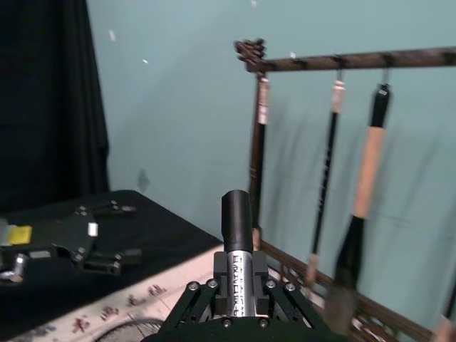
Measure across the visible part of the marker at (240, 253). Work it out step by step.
Real size ≈ 1.4 cm
Opposite edges: (227, 254), (252, 253)
Apparent size = √((252 − 227)² + (254 − 253)²) = 25 px
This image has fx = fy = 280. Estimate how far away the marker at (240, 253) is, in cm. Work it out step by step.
Depth = focal length × real size / apparent size = 280 × 1.4 / 25 = 15.7 cm
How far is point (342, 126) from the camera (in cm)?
38.4
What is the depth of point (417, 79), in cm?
31.3
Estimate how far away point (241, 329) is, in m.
0.11
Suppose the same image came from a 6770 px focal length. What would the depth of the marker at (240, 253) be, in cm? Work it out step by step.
Depth = focal length × real size / apparent size = 6770 × 1.4 / 25 = 379.1 cm
